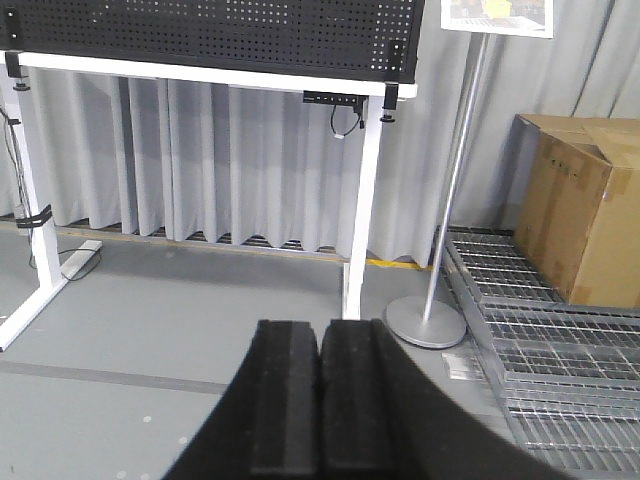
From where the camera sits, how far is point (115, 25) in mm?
1131

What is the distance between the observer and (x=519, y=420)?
131.5 cm

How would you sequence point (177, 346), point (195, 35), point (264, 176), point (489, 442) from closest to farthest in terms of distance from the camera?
point (489, 442) < point (195, 35) < point (177, 346) < point (264, 176)

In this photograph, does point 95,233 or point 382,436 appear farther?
point 95,233

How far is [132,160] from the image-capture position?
1991mm

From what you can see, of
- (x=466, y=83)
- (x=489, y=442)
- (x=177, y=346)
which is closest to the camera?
(x=489, y=442)

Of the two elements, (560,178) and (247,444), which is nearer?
(247,444)

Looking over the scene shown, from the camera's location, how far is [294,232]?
6.991 ft

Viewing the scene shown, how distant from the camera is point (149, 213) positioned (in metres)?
2.072

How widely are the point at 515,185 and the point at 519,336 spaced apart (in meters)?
0.844

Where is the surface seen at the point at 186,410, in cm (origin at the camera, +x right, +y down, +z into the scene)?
(-34.1, 48.6, 129.1)

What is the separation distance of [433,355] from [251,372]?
1564 millimetres

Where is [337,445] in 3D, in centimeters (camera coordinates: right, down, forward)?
(0.3, 3.5, 7.8)

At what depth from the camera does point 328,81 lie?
1.152 metres

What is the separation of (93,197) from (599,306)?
6.267 ft

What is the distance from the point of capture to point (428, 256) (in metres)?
2.056

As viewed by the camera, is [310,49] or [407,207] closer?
[310,49]

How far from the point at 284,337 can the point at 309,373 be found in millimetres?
14

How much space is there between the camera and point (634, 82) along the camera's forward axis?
1899mm

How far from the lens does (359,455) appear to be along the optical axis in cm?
7.6

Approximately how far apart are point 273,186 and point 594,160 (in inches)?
44.36

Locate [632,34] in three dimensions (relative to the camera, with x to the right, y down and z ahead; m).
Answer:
(1.155, -0.696, 1.820)

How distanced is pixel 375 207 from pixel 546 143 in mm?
677
